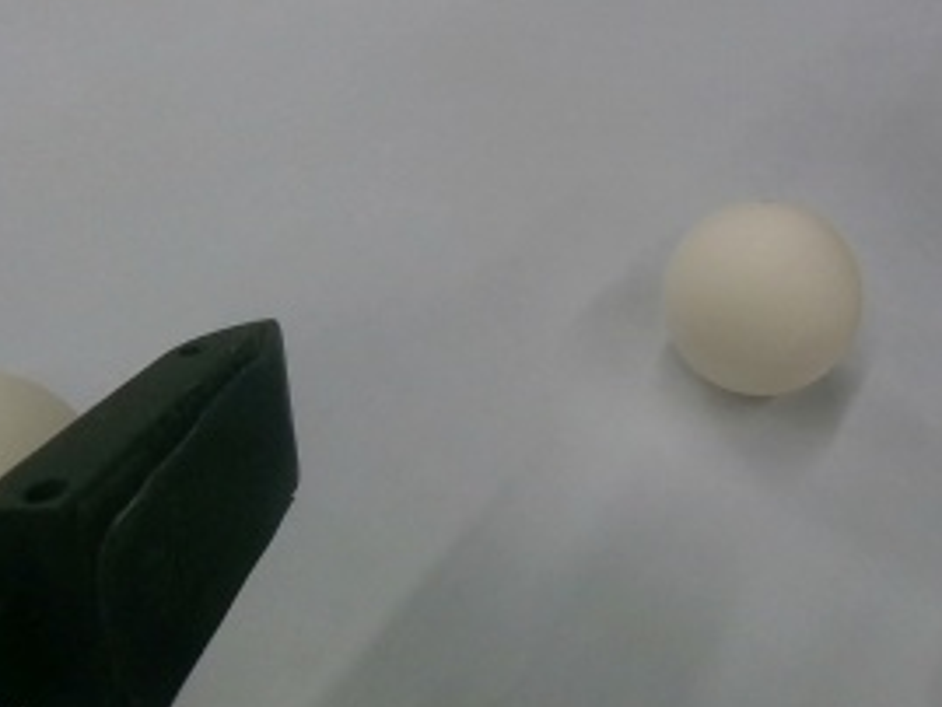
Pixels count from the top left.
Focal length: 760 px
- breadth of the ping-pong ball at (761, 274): 1.5 inches
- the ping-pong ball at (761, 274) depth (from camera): 5.6 inches
